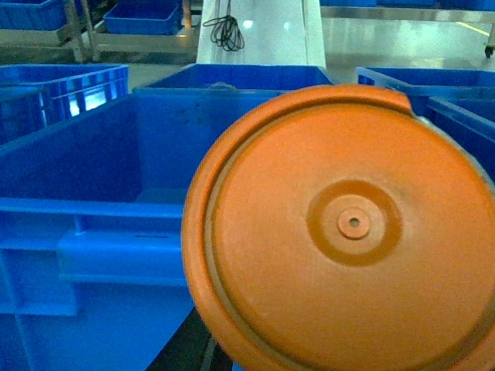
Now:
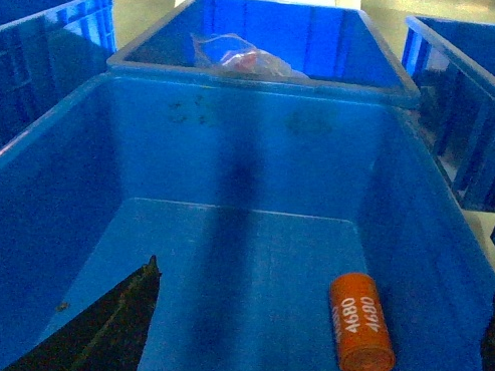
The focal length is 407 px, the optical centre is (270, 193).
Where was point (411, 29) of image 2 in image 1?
[360, 75]
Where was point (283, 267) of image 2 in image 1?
hidden
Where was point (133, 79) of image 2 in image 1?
[151, 95]
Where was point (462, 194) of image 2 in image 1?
hidden
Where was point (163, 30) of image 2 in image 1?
[169, 79]
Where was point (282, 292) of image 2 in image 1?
hidden
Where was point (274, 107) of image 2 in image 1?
[249, 107]
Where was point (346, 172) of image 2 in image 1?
hidden
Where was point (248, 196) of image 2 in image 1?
hidden
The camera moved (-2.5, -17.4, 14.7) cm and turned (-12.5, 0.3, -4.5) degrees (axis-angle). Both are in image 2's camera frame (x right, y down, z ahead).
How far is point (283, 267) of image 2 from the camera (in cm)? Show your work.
In image 1: hidden, so can't triangulate
Depth by eye: about 43.6 cm
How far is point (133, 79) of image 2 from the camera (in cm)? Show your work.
In image 1: (151, 95)
Lens distortion: small
Corrected for the turn = (151, 95) rotated by (12.5, -0.3, 4.5) degrees = (151, -16)
Parallax in y = -16 - 79 = -95 px
Pixels from centre = -16 - 193 = -209 px
Depth = (focal length * move down - pixels from centre * move ahead) / parallax = (407 * (-17.4) - (-209) * 14.7) / (-95) = (-7081.8 - (-3072.3)) / (-95) = -4009.5 / (-95) = 42.2 cm
